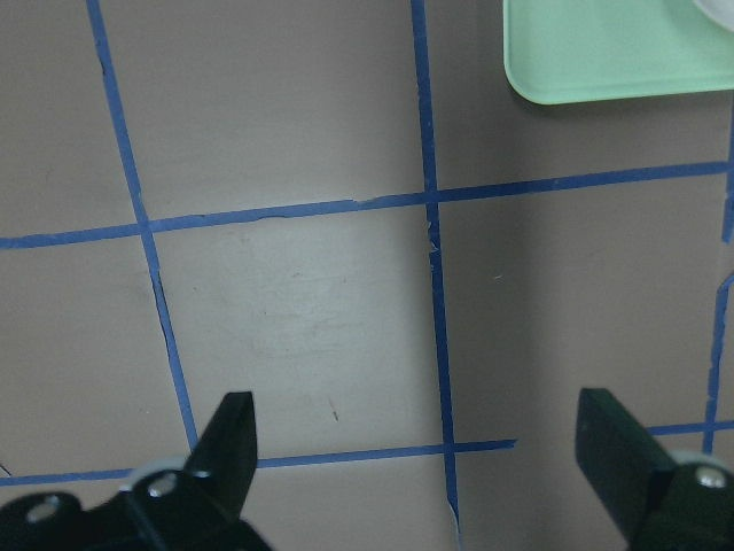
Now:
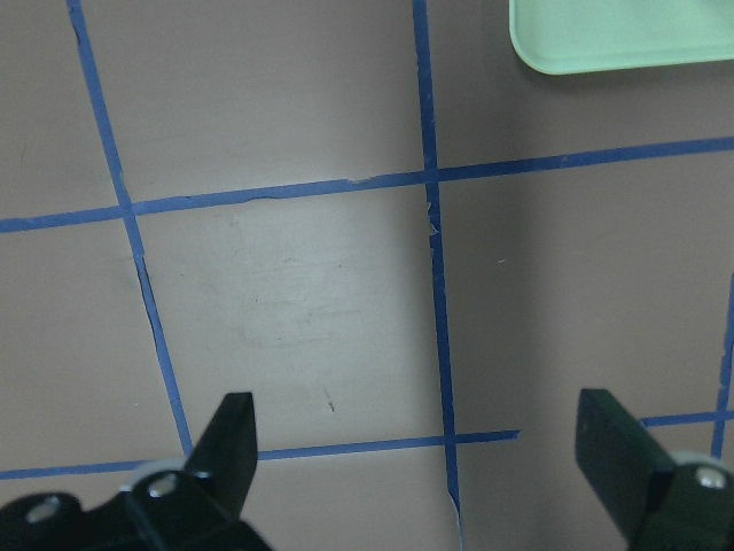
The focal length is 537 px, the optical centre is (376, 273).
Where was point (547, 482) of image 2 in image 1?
[543, 491]
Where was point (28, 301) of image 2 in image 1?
[48, 312]
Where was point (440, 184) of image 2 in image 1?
[440, 204]
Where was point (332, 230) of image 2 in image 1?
[337, 247]
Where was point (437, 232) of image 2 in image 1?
[437, 249]
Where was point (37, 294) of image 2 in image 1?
[57, 306]
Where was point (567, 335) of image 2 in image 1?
[560, 348]
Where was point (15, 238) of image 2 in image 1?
[38, 253]
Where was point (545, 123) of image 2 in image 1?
[538, 148]
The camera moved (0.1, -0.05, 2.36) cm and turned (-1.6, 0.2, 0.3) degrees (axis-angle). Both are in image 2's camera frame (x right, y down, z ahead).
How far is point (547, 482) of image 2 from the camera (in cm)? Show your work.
In image 1: (543, 491)
Lens distortion: small
Without the rotation = (543, 491) rotated by (1.6, -0.2, -0.3) degrees = (540, 473)
Parallax in y = 473 - 482 = -9 px, too small to triangulate
Depth ~ 49.1 cm
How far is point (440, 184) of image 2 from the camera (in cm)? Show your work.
In image 1: (440, 204)
Lens distortion: small
Without the rotation = (440, 204) rotated by (1.6, -0.2, -0.3) degrees = (438, 188)
Parallax in y = 188 - 184 = 4 px, too small to triangulate
Depth ~ 40.5 cm
